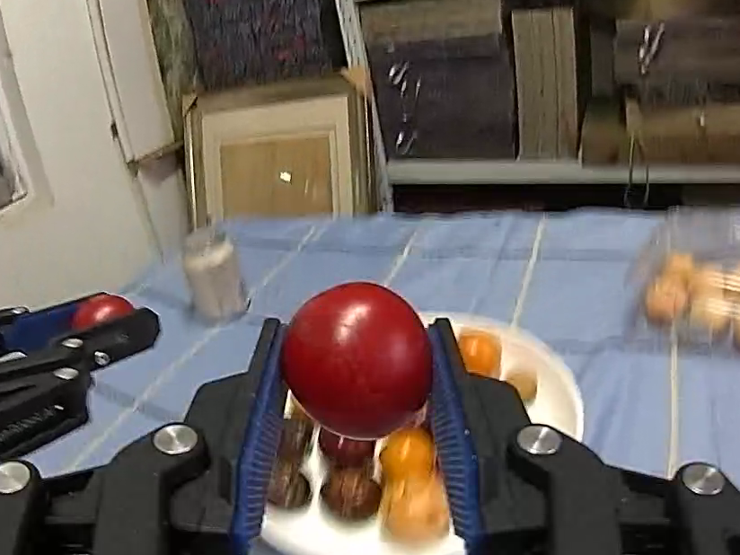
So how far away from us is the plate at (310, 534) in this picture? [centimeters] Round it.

Approx. 32cm

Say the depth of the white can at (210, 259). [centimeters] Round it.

Approx. 59cm

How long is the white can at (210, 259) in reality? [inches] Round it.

Approx. 4in

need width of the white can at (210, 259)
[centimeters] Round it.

Approx. 6cm

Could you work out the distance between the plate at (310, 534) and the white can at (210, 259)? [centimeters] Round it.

Approx. 34cm

